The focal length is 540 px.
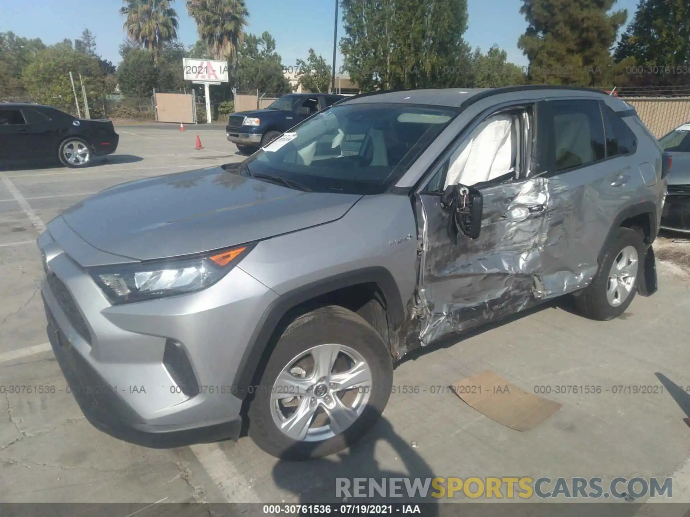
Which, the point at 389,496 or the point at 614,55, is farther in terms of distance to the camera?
the point at 614,55

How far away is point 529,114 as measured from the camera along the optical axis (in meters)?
3.77

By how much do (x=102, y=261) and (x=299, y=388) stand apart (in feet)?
3.63

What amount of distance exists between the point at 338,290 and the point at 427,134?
1.18 metres

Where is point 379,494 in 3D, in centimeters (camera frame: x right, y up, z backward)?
(17, -118, -271)

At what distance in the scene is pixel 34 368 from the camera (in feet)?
12.3

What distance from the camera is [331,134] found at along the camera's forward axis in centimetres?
392

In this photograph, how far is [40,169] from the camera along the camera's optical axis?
12586 mm

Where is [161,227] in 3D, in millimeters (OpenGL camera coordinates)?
(-874, 146, -2580)

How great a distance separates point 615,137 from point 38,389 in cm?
465

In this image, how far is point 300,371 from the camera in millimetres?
2814

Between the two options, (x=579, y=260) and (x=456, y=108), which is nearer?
(x=456, y=108)

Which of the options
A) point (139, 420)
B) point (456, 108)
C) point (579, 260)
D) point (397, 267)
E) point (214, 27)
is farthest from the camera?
point (214, 27)

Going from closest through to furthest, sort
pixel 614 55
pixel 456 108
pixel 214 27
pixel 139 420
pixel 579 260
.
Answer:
pixel 139 420, pixel 456 108, pixel 579 260, pixel 614 55, pixel 214 27

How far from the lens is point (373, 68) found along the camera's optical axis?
22203 mm

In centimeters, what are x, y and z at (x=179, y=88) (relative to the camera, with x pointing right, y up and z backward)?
(-1322, 1357, -4328)

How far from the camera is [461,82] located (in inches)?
941

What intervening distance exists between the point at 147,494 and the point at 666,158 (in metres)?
4.89

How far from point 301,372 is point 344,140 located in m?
1.74

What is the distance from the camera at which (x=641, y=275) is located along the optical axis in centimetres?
493

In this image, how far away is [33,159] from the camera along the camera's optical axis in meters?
12.1

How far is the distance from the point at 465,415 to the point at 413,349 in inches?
21.4

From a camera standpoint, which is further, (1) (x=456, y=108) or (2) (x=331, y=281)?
(1) (x=456, y=108)
